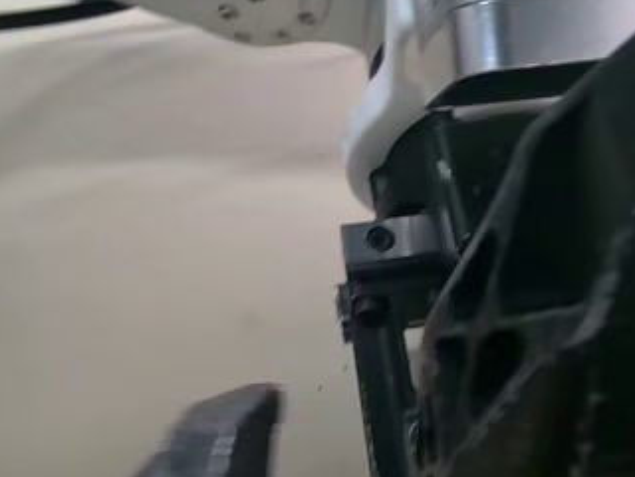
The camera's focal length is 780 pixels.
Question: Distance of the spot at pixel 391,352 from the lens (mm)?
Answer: 123 mm from the camera.

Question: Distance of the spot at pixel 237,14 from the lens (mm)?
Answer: 210 mm from the camera.

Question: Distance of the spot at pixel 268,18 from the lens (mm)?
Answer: 208 mm from the camera.

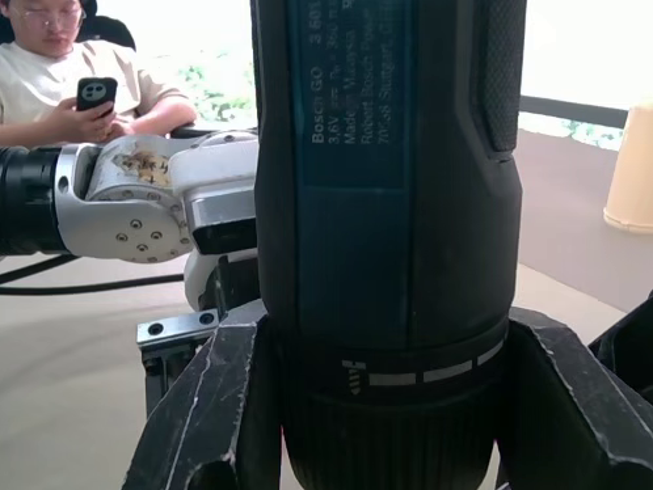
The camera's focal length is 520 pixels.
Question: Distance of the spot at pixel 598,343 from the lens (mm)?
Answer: 121 mm from the camera.

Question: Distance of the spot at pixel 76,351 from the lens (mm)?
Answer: 307 mm from the camera.

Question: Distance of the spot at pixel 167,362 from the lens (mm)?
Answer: 184 mm from the camera.

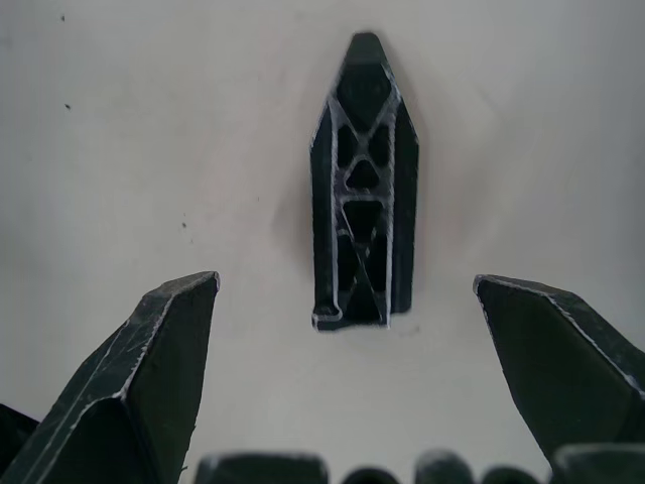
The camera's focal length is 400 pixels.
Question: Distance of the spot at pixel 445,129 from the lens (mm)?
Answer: 100 mm from the camera.

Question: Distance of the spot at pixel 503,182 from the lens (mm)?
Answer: 100 mm from the camera.

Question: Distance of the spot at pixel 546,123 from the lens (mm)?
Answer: 93 mm from the camera.

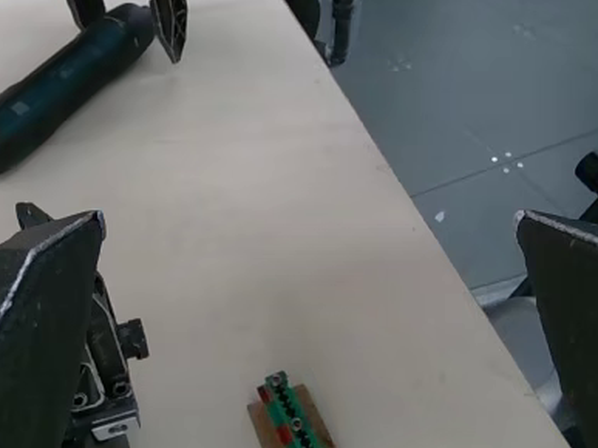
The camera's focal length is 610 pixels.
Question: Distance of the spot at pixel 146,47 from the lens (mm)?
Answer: 437 mm from the camera.

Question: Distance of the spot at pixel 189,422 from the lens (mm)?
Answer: 260 mm from the camera.

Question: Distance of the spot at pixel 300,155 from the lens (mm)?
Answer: 375 mm from the camera.

